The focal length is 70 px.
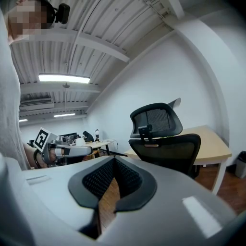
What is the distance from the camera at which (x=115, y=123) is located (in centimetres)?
248.2

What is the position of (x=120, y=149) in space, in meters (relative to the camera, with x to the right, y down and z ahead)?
(-0.084, 0.950, 2.501)

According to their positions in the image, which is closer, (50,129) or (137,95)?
(137,95)

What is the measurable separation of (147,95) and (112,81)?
1253 mm

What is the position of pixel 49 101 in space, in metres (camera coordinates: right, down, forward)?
(-2.799, -0.801, 1.926)

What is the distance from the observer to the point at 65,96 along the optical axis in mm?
2299

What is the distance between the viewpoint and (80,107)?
4.193m

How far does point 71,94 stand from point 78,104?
919 millimetres

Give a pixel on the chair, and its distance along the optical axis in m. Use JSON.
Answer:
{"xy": [166, 144], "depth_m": 0.370}

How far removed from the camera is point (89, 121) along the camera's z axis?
14.172 feet

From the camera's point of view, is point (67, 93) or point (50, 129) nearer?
point (67, 93)

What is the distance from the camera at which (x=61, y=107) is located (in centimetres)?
283.9

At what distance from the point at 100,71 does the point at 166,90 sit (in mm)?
1997

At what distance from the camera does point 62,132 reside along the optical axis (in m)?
3.596

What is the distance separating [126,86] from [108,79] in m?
0.813

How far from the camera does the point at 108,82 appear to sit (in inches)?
86.82

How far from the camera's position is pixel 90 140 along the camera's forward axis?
2643 millimetres

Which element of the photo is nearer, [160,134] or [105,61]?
[160,134]
